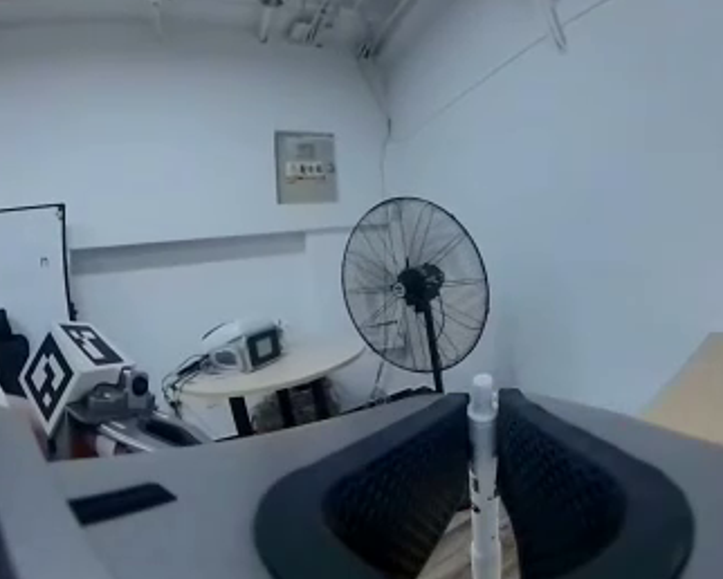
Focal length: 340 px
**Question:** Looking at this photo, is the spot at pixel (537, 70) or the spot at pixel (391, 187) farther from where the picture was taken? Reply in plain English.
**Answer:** The spot at pixel (391, 187), by depth.

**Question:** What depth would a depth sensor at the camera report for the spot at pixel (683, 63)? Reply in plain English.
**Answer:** About 0.62 metres.

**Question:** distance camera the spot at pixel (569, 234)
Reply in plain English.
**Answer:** Approximately 1.26 metres.

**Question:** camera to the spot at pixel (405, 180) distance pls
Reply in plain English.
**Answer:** Roughly 2.52 metres from the viewpoint.

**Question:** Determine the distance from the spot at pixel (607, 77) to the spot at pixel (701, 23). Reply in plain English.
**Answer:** Roughly 0.43 metres in a straight line.

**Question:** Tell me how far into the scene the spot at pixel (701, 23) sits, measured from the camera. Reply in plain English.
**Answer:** About 0.51 metres from the camera.

